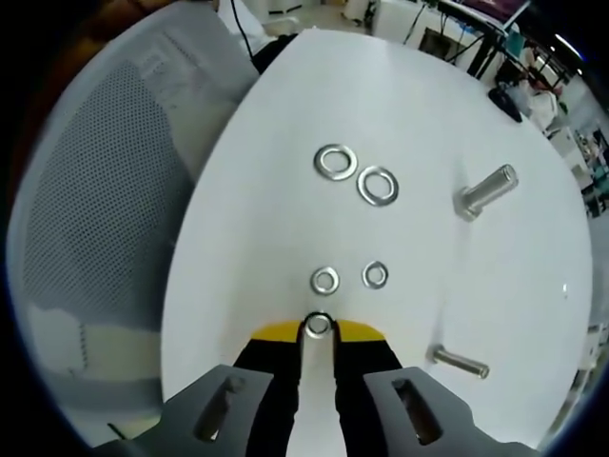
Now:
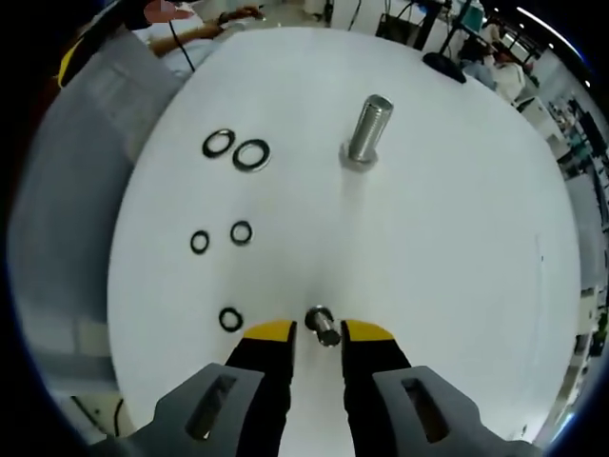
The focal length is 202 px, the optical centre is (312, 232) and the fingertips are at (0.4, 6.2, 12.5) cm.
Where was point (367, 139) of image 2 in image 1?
[487, 197]
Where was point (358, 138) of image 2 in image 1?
[477, 193]
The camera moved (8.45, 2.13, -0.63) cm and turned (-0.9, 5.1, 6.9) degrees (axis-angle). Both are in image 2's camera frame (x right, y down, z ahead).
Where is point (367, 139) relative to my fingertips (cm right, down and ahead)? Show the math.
In image 1: (487, 197)
Lens distortion: too large to triangulate
Depth ≈ 13.1 cm
Right of the camera ≈ 4.0 cm
Down from the camera ≈ -6.7 cm
Offset = (right, down, depth) − fingertips = (4.0, -6.7, 13.1) − (0.4, 6.2, 12.5) = (3.6, -12.9, 0.6) cm
Would closing now pinch that exact spot? no
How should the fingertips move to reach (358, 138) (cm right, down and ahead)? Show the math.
In image 1: (477, 193)
Lens distortion: too large to triangulate
Depth ≈ 13.6 cm
Right of the camera ≈ 3.4 cm
Down from the camera ≈ -7.0 cm
Offset = (right, down, depth) − fingertips = (3.4, -7.0, 13.6) − (0.4, 6.2, 12.5) = (3.0, -13.2, 1.1) cm
Would closing now pinch that exact spot? no
